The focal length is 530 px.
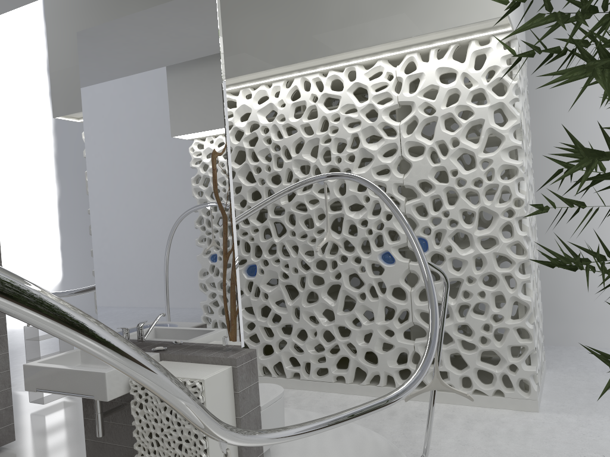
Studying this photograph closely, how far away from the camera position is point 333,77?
5032mm

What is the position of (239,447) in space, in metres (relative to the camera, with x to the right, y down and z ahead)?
(-0.34, 1.15, 2.78)

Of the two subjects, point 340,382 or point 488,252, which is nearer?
point 488,252

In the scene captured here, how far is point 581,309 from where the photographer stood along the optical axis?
243 inches

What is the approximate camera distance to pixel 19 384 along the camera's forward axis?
20.5 feet

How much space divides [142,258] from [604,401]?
12.9ft

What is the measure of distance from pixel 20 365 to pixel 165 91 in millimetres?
5771

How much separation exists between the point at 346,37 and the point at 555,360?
4.04 m

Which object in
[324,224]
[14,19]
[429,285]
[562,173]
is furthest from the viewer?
[14,19]

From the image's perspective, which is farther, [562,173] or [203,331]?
[562,173]

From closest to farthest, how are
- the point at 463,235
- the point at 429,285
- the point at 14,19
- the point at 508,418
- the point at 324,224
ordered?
the point at 429,285
the point at 508,418
the point at 324,224
the point at 463,235
the point at 14,19

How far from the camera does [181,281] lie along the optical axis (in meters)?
3.07

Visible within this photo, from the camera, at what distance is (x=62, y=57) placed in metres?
6.10

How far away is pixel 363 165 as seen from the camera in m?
6.15

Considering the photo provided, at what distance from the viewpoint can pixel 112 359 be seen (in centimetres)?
101

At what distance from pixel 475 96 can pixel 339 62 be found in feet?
4.57

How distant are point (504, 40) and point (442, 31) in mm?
519

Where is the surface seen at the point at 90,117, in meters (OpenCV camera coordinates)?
(-1.36, -0.70, 3.35)

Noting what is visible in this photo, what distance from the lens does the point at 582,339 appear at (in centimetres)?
617

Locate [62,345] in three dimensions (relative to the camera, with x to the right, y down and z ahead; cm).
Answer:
(-236, 114, 514)

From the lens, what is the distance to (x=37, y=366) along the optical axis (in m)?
2.90

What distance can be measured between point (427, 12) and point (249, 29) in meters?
1.68
